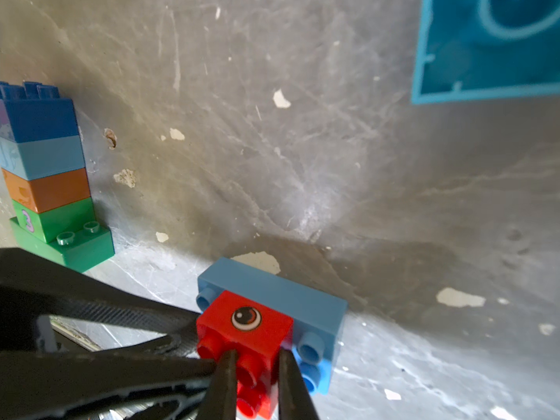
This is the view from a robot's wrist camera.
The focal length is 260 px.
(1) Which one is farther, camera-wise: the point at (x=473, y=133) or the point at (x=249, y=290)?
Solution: the point at (x=249, y=290)
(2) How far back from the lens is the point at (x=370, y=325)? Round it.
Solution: 10 centimetres
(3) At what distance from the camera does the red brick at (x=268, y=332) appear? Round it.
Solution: 9 centimetres
